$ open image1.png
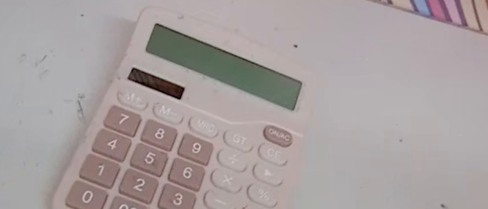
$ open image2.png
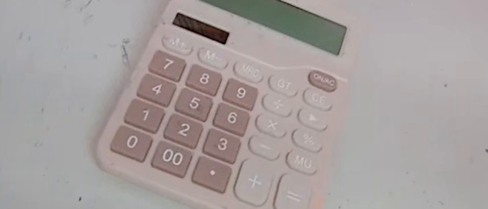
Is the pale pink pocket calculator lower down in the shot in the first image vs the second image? Yes
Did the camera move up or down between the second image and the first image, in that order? Up
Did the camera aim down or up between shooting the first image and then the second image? Down
